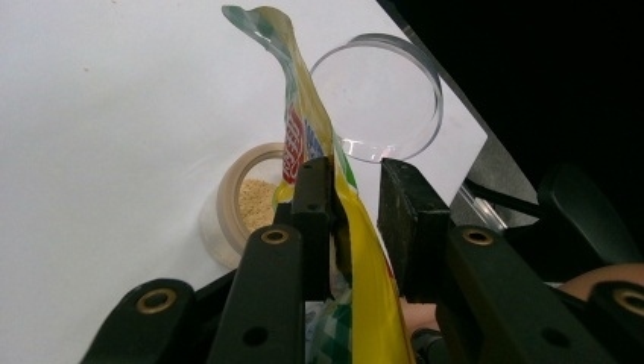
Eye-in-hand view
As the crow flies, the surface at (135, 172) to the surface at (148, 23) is 5.4 inches.
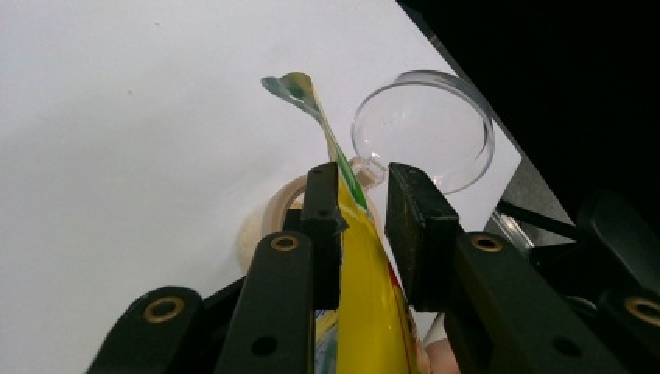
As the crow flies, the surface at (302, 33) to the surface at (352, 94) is 3.3 inches.
